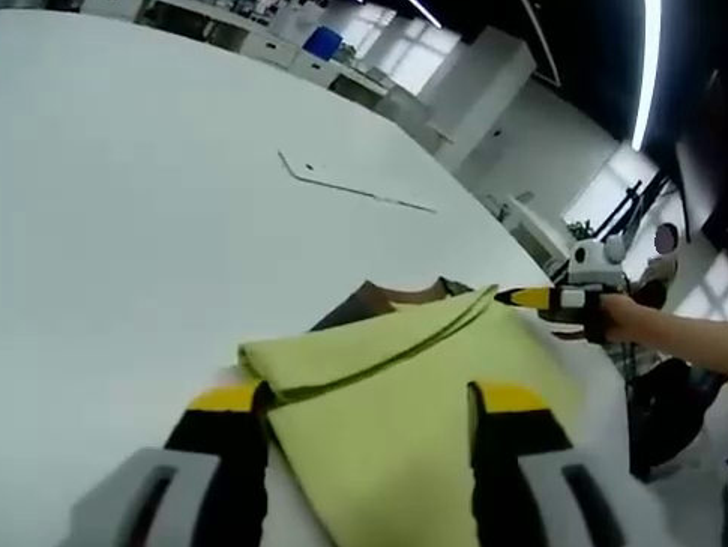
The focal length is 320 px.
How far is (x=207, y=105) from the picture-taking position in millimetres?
328

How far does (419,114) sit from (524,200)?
1584 mm

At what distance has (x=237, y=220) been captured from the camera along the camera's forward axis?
22.0 cm

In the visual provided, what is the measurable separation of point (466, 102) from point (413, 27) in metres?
2.838

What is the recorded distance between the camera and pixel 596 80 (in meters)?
2.959

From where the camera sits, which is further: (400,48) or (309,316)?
(400,48)

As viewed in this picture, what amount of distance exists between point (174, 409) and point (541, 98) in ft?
19.097

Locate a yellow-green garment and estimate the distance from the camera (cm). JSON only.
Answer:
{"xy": [388, 411], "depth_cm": 17.0}

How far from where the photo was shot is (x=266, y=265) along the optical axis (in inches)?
8.17

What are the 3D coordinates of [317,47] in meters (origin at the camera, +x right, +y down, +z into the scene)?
(-0.368, -1.757, 2.002)

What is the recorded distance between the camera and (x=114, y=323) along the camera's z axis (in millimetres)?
114

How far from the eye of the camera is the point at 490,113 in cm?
393.3

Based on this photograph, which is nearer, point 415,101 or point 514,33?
point 415,101

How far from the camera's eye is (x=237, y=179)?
257 mm

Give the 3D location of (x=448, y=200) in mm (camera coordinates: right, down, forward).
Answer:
(184, -158, 663)

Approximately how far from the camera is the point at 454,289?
0.333 metres

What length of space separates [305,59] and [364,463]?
2.434m

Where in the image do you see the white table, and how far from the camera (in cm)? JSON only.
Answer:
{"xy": [95, 200], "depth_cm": 14.4}

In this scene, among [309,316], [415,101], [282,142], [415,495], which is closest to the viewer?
[415,495]
